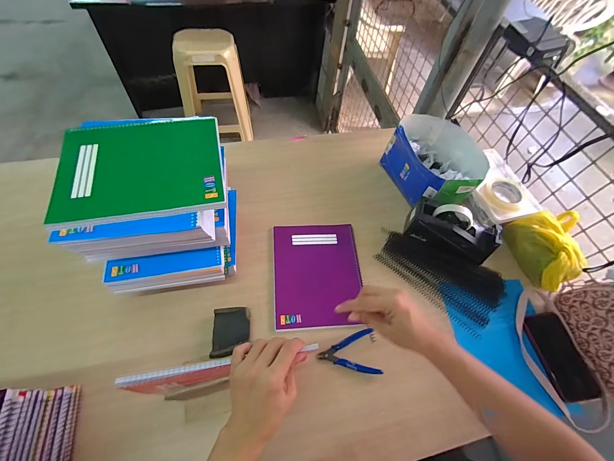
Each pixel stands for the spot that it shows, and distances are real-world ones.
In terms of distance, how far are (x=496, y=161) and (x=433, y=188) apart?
0.356 m

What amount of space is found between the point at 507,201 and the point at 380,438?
28.75 inches

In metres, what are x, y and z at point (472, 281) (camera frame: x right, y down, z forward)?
(0.421, 0.129, 0.720)

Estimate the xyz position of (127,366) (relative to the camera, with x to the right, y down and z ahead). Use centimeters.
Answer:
(-37.6, 28.6, 59.5)

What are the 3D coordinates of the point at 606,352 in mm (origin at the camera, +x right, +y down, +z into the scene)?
(656, 268, 622)

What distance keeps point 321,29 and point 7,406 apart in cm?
285.6

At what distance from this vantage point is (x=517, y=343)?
65.7 centimetres

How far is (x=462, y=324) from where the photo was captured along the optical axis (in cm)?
66.3

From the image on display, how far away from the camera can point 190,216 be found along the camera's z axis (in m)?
0.461

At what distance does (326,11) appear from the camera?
89.48 inches

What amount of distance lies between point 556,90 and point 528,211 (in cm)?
31.2

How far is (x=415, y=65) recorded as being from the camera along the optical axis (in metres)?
1.206

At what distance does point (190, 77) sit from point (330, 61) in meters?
1.183

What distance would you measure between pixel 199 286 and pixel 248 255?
0.140 metres

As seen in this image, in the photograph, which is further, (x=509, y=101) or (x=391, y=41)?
(x=391, y=41)

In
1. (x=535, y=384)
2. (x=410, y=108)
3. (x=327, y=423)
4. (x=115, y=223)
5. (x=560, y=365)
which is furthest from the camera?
(x=410, y=108)

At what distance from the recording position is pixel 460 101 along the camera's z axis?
1.067 metres

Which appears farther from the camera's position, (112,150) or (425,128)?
(425,128)

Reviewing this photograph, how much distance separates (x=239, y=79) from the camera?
2.046m

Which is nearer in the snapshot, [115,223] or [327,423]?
[115,223]

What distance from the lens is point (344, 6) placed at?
185.0 cm

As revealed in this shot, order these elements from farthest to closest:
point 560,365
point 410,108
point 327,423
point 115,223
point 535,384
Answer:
point 410,108 → point 560,365 → point 535,384 → point 327,423 → point 115,223

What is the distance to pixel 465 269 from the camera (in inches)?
28.64
